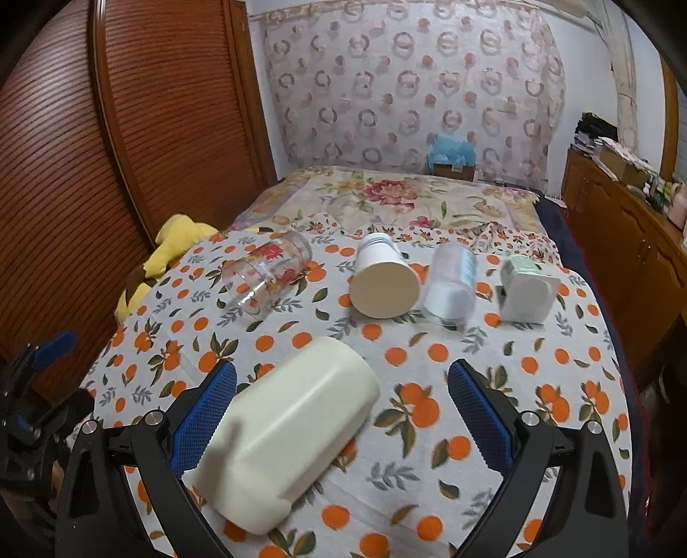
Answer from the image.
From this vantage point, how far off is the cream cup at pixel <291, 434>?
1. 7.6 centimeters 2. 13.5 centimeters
2
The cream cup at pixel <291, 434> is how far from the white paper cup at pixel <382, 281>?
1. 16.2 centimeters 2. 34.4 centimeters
1
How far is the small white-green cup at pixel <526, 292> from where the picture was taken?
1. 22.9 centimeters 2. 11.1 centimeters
1
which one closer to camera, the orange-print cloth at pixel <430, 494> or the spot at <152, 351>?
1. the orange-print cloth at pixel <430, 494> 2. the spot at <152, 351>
1
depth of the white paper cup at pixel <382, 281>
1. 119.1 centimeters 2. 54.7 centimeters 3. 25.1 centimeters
3
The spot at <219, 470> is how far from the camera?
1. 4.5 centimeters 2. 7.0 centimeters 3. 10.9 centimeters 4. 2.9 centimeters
3
